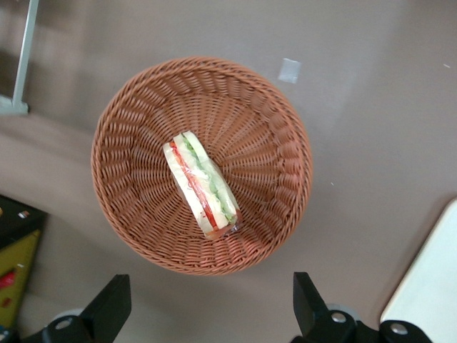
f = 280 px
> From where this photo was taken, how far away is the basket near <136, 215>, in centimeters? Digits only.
41.1
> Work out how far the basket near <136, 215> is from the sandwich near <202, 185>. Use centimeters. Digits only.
14.0
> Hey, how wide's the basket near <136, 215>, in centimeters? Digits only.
29.2
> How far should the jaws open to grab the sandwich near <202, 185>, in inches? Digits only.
2.0
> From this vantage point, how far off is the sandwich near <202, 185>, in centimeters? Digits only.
33.3
